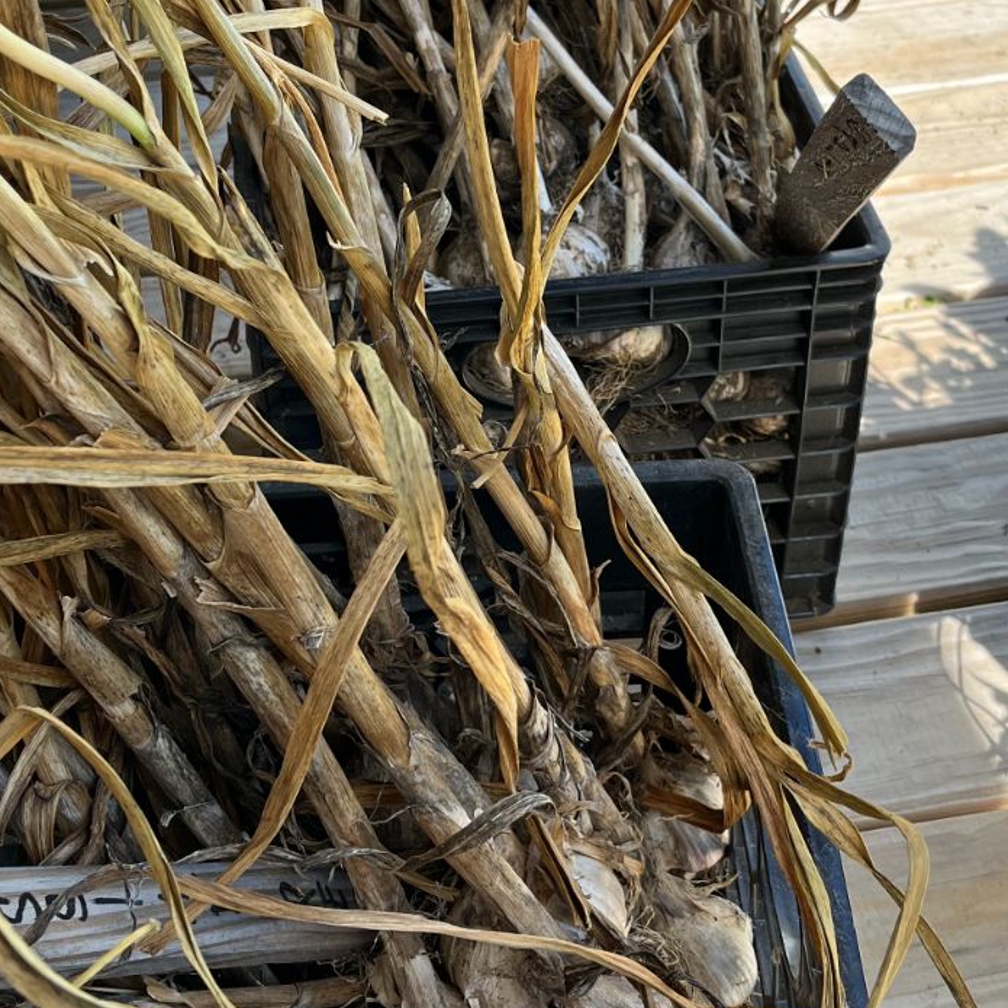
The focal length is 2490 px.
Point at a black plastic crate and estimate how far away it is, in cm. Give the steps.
Pixel: (704, 366)
Edge pixels: (253, 343), (866, 389)
Apparent size = √((866 - 253)² + (389 - 343)²) = 615 px
True size ≈ 32.0 cm
Depth = focal length · true size / apparent size = 2490 · 32.0 / 615 = 129.6 cm
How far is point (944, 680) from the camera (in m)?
1.372
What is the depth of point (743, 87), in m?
1.326
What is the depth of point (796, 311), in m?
1.278
